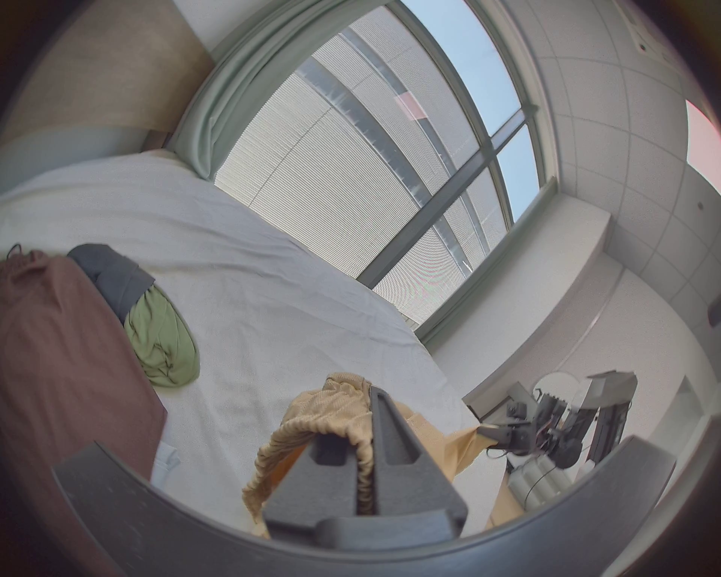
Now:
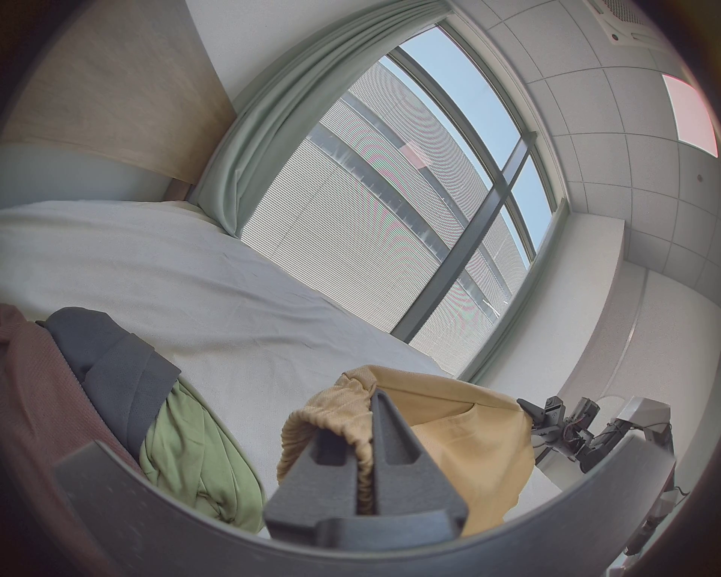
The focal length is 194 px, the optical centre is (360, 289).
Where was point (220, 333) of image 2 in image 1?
[186, 259]
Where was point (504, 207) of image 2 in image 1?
[486, 171]
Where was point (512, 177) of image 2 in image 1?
[499, 144]
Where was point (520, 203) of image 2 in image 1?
[504, 170]
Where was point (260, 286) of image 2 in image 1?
[226, 225]
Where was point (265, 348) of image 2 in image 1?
[221, 272]
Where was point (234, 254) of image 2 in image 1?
[205, 197]
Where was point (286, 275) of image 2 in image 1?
[255, 217]
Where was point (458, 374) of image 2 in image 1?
[421, 323]
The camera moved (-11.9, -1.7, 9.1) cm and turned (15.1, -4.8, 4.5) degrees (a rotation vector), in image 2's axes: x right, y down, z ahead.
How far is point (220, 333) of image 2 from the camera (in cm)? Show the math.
Same point in image 1: (186, 259)
Lens distortion: too large to triangulate
Depth by eye: about 27.6 cm
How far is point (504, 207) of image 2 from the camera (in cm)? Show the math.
Same point in image 1: (486, 171)
Lens distortion: too large to triangulate
Depth by eye: about 144.3 cm
